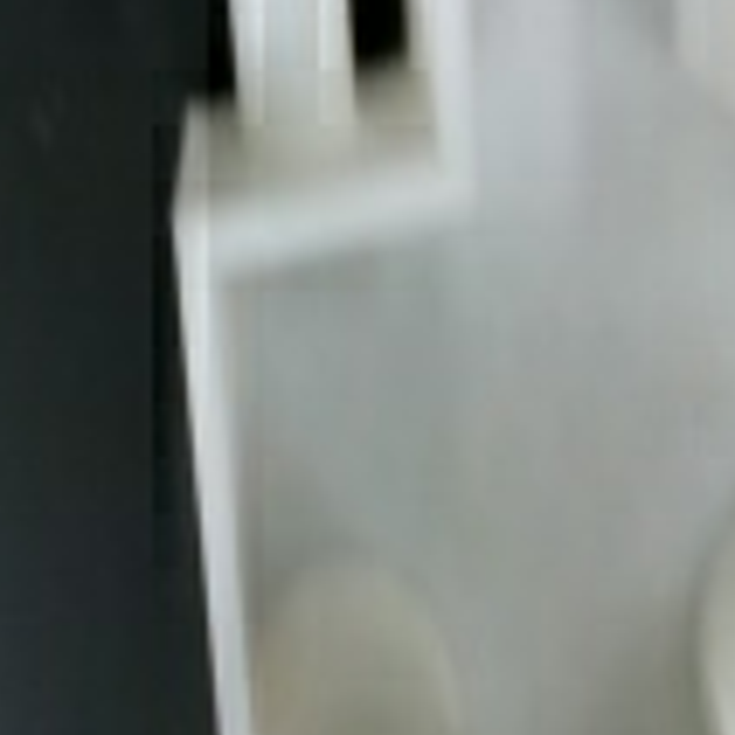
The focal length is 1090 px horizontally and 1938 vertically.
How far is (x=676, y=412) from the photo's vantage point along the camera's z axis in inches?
6.49

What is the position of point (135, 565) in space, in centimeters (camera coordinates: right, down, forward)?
(-3.5, 1.7, 16.3)

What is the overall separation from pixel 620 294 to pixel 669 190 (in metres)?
0.011

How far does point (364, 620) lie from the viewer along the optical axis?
0.160 meters

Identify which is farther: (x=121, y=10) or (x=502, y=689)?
(x=502, y=689)

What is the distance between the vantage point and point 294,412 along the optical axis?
159 millimetres

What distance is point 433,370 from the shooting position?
0.160m

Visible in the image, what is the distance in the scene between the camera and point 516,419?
163 millimetres

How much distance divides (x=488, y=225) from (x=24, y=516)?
0.238ft

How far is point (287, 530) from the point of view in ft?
0.534

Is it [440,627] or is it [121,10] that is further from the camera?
[440,627]

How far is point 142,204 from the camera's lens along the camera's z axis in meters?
0.153

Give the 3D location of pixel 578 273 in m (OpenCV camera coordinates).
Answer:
(0.030, -0.008, 0.160)

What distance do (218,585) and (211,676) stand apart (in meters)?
0.027

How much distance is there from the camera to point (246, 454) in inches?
6.29

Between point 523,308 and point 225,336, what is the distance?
0.142 ft

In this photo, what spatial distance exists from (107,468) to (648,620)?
8.2 centimetres

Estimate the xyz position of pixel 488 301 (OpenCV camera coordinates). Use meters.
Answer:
(0.017, -0.005, 0.159)

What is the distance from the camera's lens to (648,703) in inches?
6.85

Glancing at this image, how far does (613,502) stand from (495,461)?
1.8 cm
